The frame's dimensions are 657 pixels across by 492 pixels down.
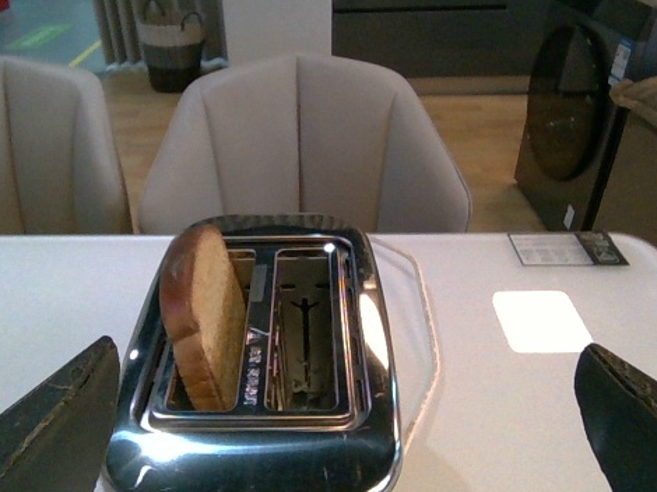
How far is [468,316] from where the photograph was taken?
2.067 ft

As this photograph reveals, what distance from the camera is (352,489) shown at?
0.252 m

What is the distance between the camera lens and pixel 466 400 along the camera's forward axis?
53.2cm

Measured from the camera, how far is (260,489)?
0.250 m

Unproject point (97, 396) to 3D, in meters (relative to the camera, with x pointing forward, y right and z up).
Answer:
(0.087, -0.037, -0.024)

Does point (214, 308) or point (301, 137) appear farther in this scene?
point (301, 137)

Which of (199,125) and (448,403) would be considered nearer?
(448,403)

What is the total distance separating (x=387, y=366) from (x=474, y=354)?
0.298m

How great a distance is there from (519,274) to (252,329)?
46.0cm

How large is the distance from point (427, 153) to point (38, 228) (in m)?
0.677

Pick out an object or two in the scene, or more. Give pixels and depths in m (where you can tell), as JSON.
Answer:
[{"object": "dark cabinet", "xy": [448, 49]}, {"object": "toaster", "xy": [260, 454], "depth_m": 0.264}, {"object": "bread", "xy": [204, 315], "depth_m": 0.314}]

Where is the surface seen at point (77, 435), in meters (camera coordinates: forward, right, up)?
(0.082, -0.038, -0.028)

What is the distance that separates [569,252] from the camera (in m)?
0.735

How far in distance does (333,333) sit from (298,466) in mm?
91

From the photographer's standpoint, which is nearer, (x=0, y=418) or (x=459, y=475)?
(x=0, y=418)

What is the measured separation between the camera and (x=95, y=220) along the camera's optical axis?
2.827 ft

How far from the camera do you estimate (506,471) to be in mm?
473

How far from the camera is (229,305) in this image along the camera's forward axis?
37.0 cm
